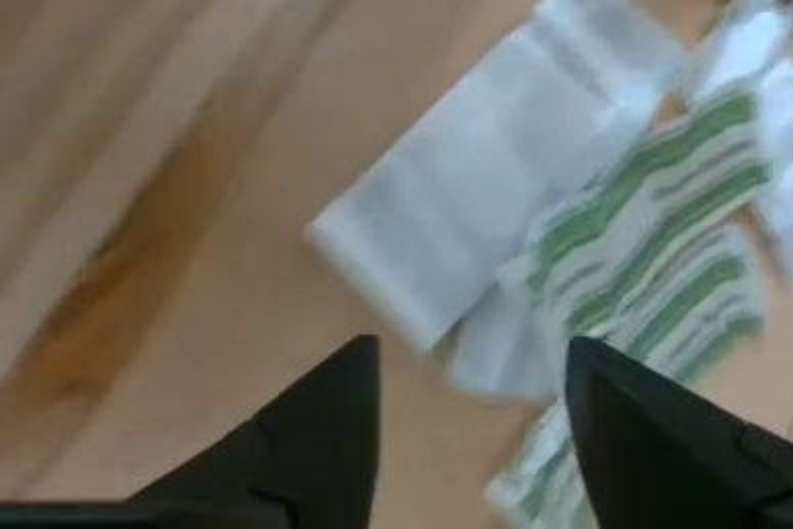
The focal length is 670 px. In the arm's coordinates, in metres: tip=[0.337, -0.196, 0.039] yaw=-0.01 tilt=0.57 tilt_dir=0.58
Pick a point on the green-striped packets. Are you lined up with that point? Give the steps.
Green-striped packets: at (638, 261)
Where the gripper would land: (406, 349)
Offset right in the picture ~ 0.054 m
Offset up in the picture ~ 0.016 m
Picture right, in the arm's axes = (cos(yaw), sin(yaw)) = (cos(-0.01), sin(-0.01)) = (1.000, -0.010)
Picture up, in the arm's axes = (-sin(yaw), cos(yaw)) = (0.010, 1.000)
Move = offset right * picture right + offset up * picture up = 0.054 * (1.000, -0.010) + 0.016 * (0.010, 1.000) = (0.054, 0.015) m
Target = tip + move = (0.337, -0.196) + (0.054, 0.015) = (0.391, -0.181) m
Length of the move = sqrt(0.054**2 + 0.015**2) = 0.056 m
Lined up (within 0.02 m)? 0.056 >= 0.02, so no
